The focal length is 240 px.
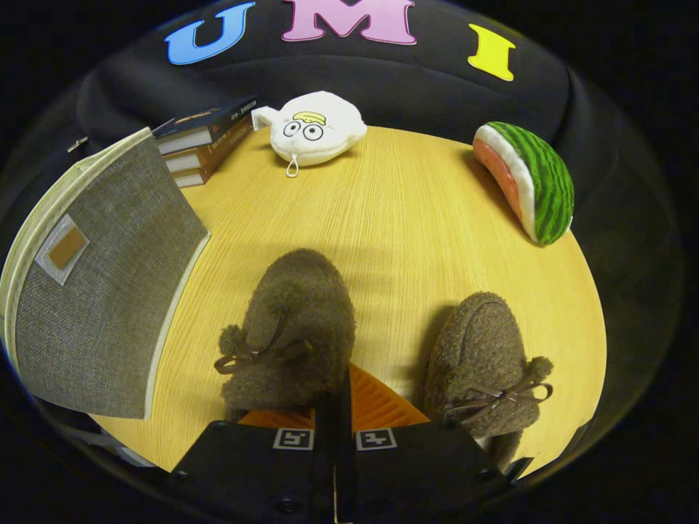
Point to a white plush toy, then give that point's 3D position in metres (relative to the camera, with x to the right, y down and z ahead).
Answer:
(314, 131), at (-0.050, -0.225, 0.305)

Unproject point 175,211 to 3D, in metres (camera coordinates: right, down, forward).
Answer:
(-0.172, -0.060, 0.187)

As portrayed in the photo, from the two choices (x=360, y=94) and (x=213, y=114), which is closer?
(x=213, y=114)

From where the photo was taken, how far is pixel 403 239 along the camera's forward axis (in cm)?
27.7

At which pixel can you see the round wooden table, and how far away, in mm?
(405, 219), 298 mm

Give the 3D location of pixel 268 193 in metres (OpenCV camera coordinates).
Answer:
(-0.117, -0.115, 0.323)

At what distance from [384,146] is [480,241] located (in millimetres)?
307

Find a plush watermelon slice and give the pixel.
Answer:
(531, 178)

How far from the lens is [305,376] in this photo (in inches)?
4.03

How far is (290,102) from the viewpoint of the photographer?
1.085 ft

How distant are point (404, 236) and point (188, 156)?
351 millimetres

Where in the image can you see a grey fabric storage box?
(98, 290)

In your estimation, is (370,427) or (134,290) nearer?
(370,427)

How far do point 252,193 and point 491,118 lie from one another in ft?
2.422

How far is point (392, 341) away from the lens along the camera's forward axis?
200 millimetres

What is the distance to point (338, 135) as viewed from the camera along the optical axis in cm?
32.3

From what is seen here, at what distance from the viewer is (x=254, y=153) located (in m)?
0.405

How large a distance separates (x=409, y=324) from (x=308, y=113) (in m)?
0.367

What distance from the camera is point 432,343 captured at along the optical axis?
7.79 inches

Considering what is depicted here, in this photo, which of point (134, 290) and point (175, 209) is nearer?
point (134, 290)

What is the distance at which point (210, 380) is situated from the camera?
0.540ft
